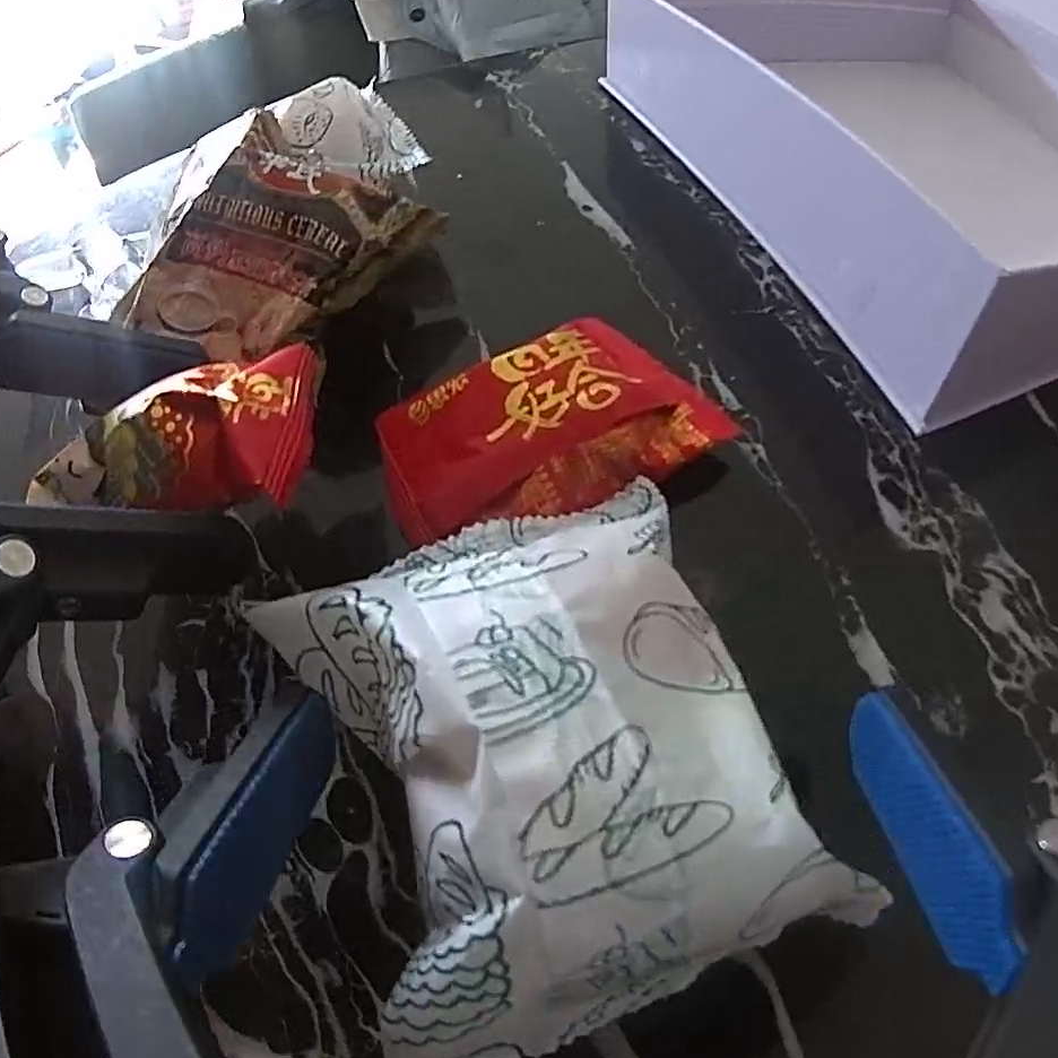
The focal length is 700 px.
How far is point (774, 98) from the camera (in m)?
0.177
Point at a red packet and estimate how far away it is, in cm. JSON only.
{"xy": [551, 426], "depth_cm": 15.2}
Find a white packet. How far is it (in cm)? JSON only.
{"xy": [607, 824], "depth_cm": 8.2}
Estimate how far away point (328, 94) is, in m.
0.206
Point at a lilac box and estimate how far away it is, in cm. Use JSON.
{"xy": [1015, 171], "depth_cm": 25.6}
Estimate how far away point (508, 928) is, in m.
0.074
